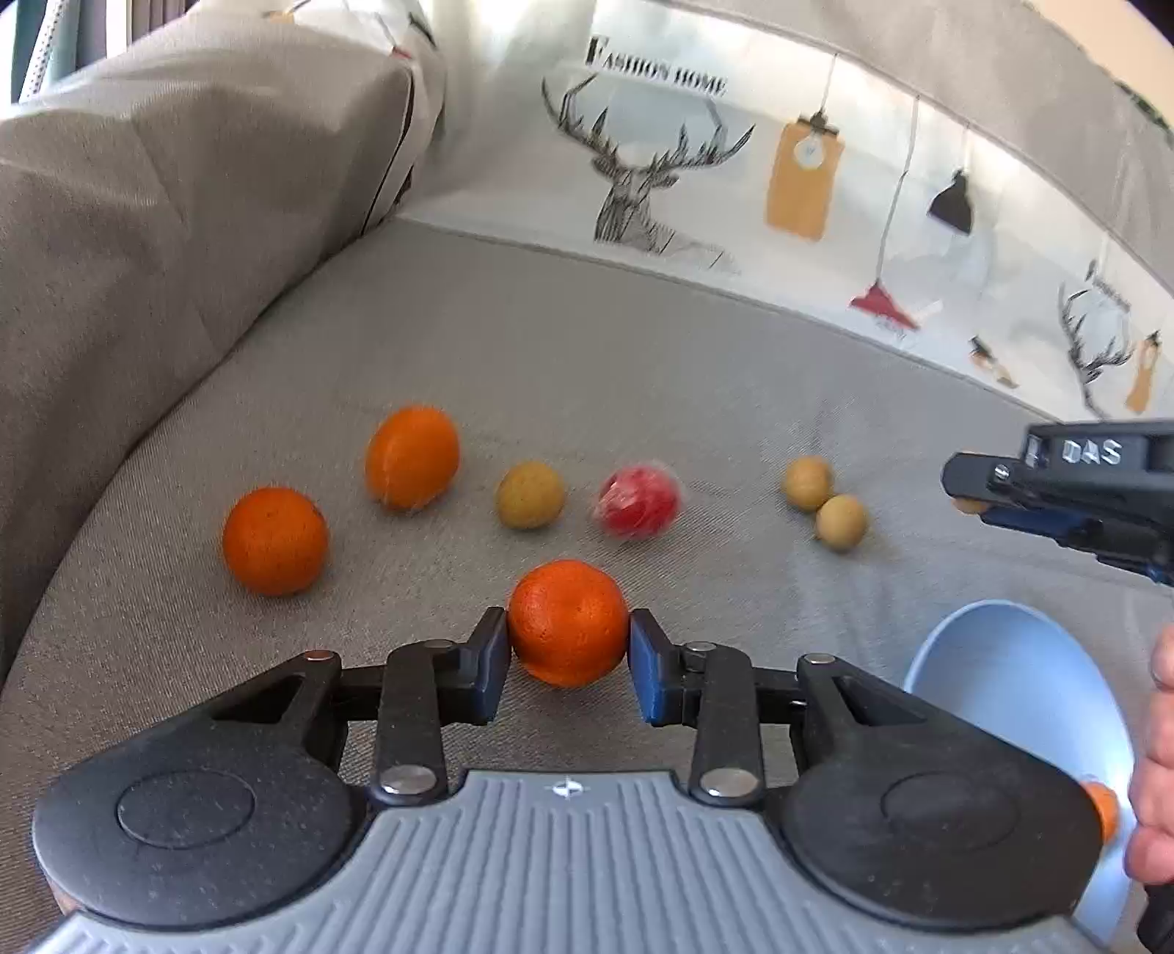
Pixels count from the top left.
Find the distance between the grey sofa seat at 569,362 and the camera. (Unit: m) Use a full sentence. From the viewpoint of this photo, the grey sofa seat at 569,362 is 0.297m away.
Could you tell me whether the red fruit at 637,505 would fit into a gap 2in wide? yes
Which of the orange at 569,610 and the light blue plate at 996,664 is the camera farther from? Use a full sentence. Between the orange at 569,610 and the light blue plate at 996,664, the object deeper in the scene is the light blue plate.
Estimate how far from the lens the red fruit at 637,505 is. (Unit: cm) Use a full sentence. The red fruit at 637,505 appears at a camera distance of 20.9cm.
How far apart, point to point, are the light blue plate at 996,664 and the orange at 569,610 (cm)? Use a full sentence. A string stretched from the light blue plate at 996,664 to the orange at 569,610 would measure 22.4cm.
